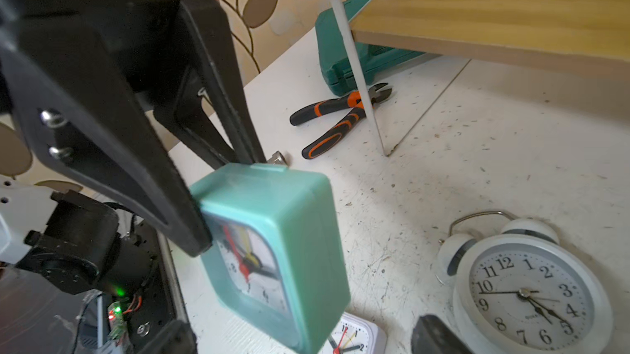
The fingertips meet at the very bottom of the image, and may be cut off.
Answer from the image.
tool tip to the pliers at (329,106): 14 inches
